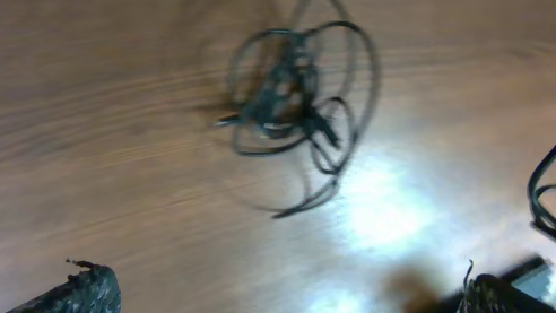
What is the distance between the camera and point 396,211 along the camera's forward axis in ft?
1.354

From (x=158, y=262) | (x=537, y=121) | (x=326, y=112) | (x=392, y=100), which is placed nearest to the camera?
(x=158, y=262)

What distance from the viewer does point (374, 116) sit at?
1.221 feet

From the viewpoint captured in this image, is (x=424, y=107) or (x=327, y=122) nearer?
(x=327, y=122)

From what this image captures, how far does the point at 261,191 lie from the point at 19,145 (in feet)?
0.605

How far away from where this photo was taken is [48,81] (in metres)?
0.259

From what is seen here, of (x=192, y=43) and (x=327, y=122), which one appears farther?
(x=327, y=122)

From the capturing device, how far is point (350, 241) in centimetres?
39.5

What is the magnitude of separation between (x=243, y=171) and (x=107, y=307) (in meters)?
0.238

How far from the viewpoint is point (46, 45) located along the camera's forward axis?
25.5cm

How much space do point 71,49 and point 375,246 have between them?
0.344 m

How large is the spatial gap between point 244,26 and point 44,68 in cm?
14.6

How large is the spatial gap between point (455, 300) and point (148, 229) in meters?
0.425

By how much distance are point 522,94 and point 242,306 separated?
43.4 cm

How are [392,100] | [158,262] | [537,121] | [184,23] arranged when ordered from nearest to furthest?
1. [184,23]
2. [158,262]
3. [392,100]
4. [537,121]

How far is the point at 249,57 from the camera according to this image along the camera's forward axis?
30.9 centimetres

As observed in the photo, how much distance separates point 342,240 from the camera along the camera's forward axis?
39.0cm

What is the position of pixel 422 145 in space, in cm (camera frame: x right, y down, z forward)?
(16.4, -1.3, 40.7)

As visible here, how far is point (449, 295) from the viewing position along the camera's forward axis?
48.6cm

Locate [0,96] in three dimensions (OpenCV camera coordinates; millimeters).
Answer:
(-181, -39, 251)

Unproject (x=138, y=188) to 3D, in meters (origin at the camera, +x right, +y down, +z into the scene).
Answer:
(-0.110, 0.025, 0.297)

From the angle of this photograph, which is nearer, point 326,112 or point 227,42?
point 227,42

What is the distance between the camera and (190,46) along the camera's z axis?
290mm
